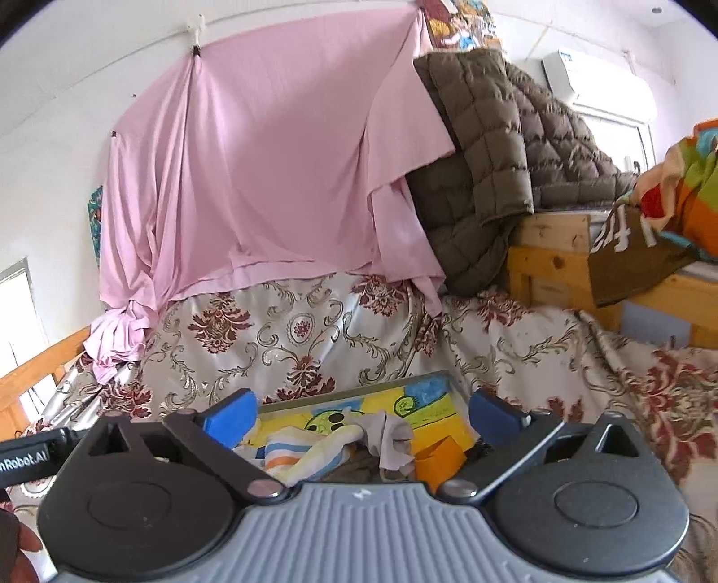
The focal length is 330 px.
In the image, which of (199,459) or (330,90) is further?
(330,90)

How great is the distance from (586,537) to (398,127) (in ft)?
2.871

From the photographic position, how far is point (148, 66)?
0.842 m

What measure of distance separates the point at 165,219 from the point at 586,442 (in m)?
1.153

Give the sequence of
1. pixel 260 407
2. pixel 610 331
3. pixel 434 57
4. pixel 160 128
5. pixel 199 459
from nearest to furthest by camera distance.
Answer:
pixel 199 459 → pixel 610 331 → pixel 260 407 → pixel 434 57 → pixel 160 128

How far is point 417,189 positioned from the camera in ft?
2.526

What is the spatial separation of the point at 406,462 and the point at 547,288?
0.477 metres

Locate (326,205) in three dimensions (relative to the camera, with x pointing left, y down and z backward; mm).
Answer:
(117, -335, -1002)

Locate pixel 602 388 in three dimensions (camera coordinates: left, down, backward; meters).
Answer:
(-0.258, 0.083, -0.285)

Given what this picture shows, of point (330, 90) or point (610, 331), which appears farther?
point (330, 90)

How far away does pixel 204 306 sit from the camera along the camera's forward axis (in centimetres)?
73.0

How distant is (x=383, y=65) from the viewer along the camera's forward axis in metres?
0.948

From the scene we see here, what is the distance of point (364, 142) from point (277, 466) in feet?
3.186

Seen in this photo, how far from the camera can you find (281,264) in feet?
2.723

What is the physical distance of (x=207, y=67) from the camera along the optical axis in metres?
0.882

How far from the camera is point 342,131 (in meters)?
0.967

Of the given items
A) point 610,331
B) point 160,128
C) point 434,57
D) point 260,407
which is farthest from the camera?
point 160,128

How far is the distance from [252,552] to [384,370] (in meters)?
0.566

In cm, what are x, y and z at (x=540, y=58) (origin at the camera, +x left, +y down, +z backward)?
(-84.8, -121.7, -107.5)

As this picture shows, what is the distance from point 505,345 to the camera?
470mm

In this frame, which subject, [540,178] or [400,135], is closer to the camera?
[540,178]

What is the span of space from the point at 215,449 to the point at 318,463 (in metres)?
0.241

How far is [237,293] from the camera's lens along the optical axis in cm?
75.0
